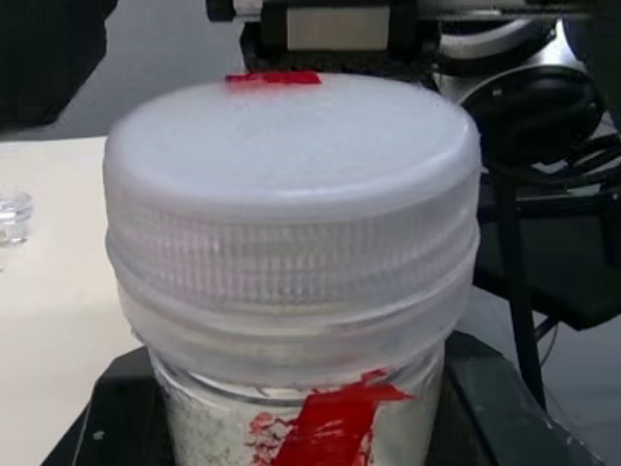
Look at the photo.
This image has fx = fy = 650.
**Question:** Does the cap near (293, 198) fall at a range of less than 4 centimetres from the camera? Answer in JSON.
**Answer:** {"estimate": false}

